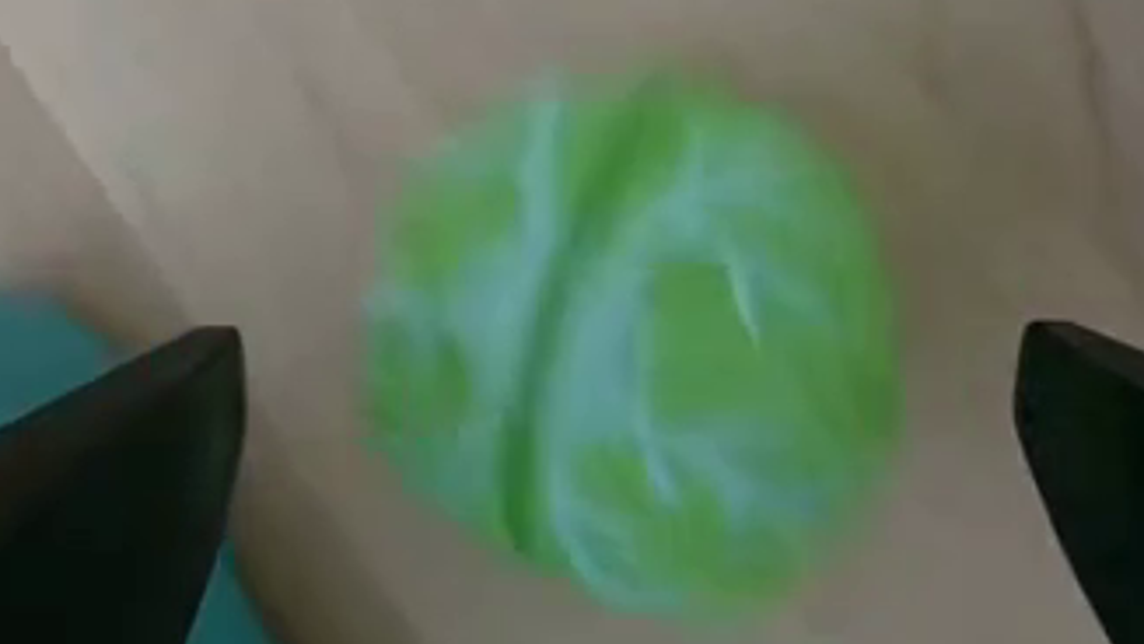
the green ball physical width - 0.05 m
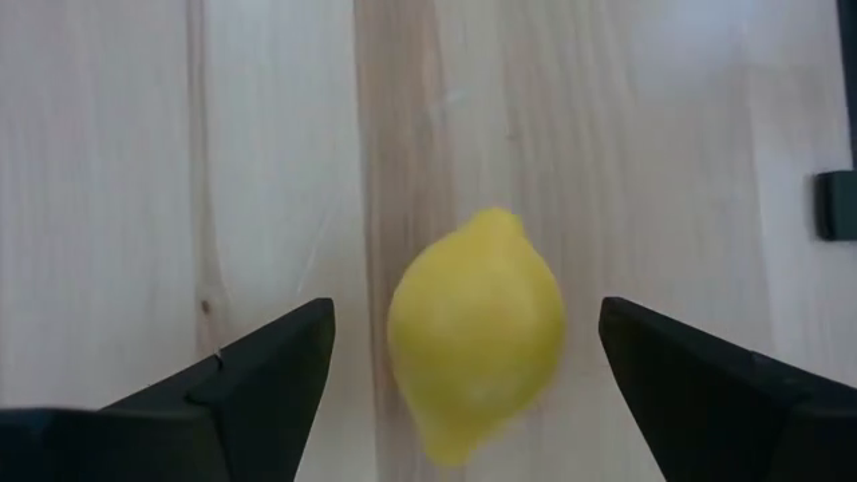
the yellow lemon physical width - 0.05 m
